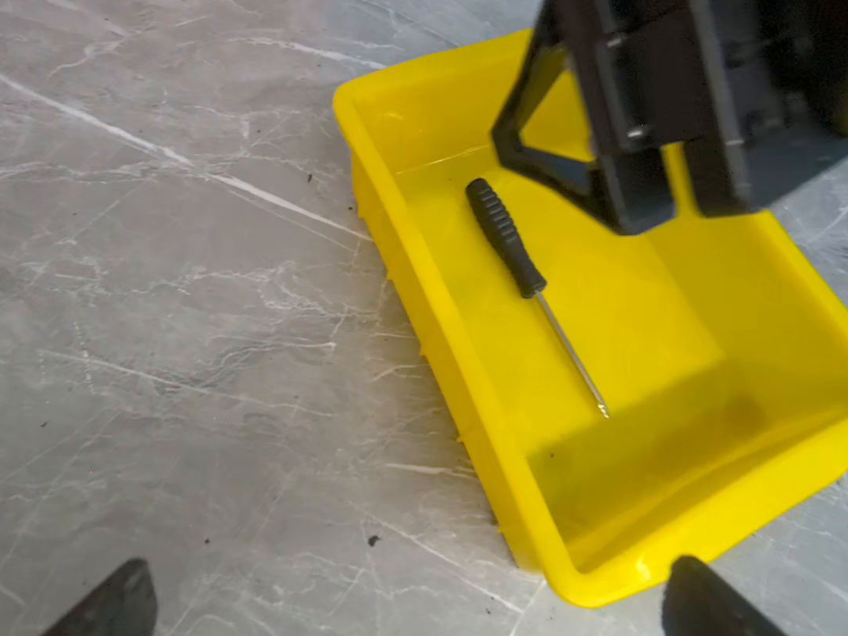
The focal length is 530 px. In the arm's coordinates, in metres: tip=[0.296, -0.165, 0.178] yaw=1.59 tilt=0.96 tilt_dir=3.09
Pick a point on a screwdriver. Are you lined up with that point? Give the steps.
Screwdriver: at (507, 240)
Where the gripper would land if lowered straight down: (380, 593)
Error right in the image: about 0.068 m
Error up in the image: about 0.165 m
Image right, in the arm's axes = (cos(yaw), sin(yaw)) = (cos(1.59), sin(1.59)) = (-0.019, 1.000)
Image up, in the arm's axes = (-sin(yaw), cos(yaw)) = (-1.000, -0.019)
Move = error right * image right + error up * image up = 0.068 * (-0.019, 1.000) + 0.165 * (-1.000, -0.019) = (-0.166, 0.065) m
Goal = tip + move = (0.296, -0.165) + (-0.166, 0.065) = (0.130, -0.100) m
Length of the move = sqrt((-0.166)^2 + 0.065^2) = 0.178 m
Lined up (within 0.02 m)? 0.178 >= 0.02, so no
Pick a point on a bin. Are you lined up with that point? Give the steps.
Bin: at (681, 331)
Where the gripper would land if lowered straight down: (380, 593)
Error right in the image: about 0.169 m
Error up in the image: about 0.122 m
Image right, in the arm's axes = (cos(yaw), sin(yaw)) = (cos(1.59), sin(1.59)) = (-0.019, 1.000)
Image up, in the arm's axes = (-sin(yaw), cos(yaw)) = (-1.000, -0.019)
Move = error right * image right + error up * image up = 0.169 * (-0.019, 1.000) + 0.122 * (-1.000, -0.019) = (-0.125, 0.167) m
Goal = tip + move = (0.296, -0.165) + (-0.125, 0.167) = (0.171, 0.002) m
Length of the move = sqrt((-0.125)^2 + 0.167^2) = 0.209 m
Lined up (within 0.02 m)? 0.209 >= 0.02, so no
